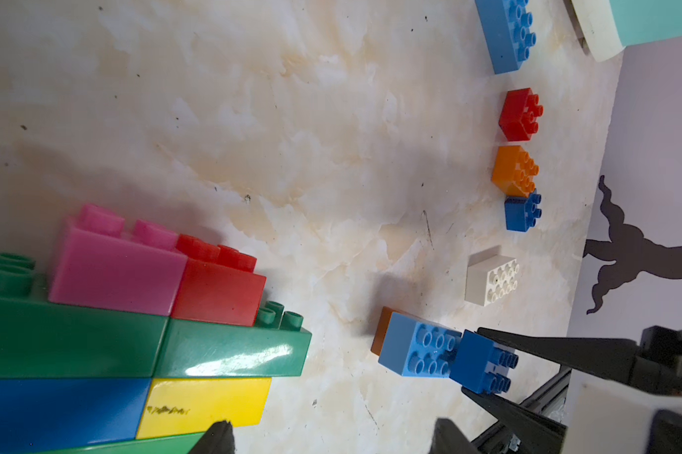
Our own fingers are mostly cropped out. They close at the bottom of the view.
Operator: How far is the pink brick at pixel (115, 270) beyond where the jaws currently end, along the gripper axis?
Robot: 2.0 centimeters
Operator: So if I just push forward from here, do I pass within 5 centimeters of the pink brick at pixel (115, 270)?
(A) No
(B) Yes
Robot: (A) No
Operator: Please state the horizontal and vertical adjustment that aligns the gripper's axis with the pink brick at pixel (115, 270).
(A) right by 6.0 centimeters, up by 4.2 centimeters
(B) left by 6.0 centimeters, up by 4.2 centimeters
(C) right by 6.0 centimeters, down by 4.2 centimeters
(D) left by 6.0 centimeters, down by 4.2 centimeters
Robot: (B) left by 6.0 centimeters, up by 4.2 centimeters
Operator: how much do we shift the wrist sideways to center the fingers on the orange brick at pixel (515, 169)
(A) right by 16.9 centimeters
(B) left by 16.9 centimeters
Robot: (A) right by 16.9 centimeters
